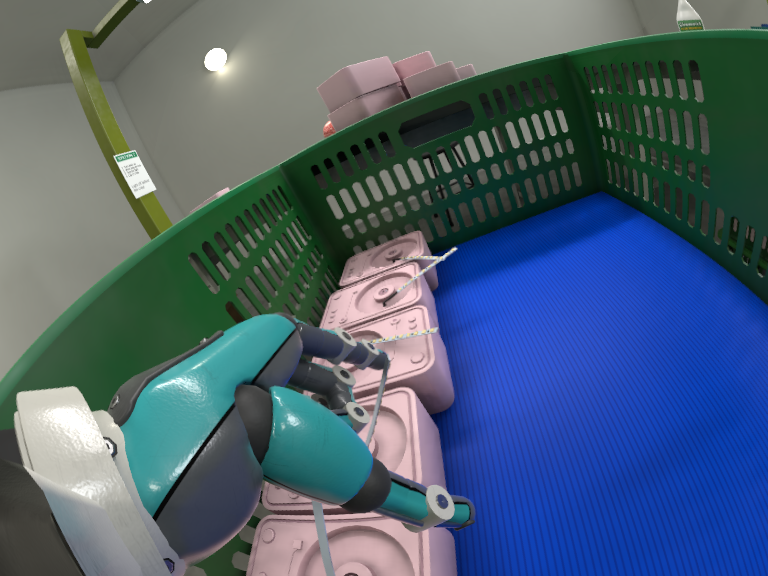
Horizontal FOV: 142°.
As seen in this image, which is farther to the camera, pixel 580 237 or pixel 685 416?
pixel 580 237

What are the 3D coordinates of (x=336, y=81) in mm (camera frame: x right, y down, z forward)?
(-70, -303, 382)

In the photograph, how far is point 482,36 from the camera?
6.430ft

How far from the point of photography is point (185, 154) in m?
2.39

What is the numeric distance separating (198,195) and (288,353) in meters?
3.26

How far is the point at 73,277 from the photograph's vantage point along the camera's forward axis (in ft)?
4.41

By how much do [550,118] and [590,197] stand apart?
2722 mm

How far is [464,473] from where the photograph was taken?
177mm

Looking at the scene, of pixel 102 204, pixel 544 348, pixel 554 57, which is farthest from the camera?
pixel 102 204

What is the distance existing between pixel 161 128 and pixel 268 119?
1.19 m

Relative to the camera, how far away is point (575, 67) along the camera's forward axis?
29.1 centimetres

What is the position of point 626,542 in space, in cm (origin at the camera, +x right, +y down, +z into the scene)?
(13.0, 13.6, 8.8)

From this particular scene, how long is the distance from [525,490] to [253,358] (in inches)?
7.08

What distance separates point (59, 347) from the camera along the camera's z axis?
8.9 centimetres

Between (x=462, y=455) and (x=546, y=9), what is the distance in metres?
3.42

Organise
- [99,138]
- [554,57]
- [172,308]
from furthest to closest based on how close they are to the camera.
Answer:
[99,138] → [554,57] → [172,308]

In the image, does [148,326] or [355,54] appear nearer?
[148,326]

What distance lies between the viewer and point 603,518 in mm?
108

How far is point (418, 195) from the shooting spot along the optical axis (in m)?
0.41

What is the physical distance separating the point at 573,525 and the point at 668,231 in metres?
0.32

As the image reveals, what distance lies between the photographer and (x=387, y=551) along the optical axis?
4.57 inches

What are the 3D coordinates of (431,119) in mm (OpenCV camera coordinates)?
(68, -242, 397)

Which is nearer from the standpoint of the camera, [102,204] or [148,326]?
[148,326]
